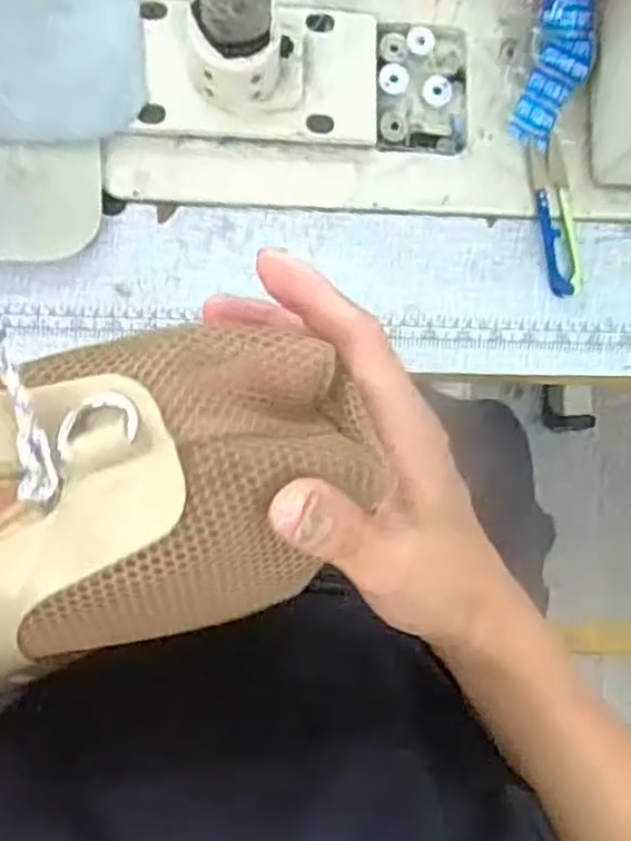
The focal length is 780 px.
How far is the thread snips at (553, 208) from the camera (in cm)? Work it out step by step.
Endpoints: (540, 146), (569, 297)
True size ≈ 11.2 cm
Size in the image = √((569 - 540)² + (297 - 146)²) = 154 px
Depth = focal length · true size / size in the image = 780 · 11.2 / 154 = 56.7 cm
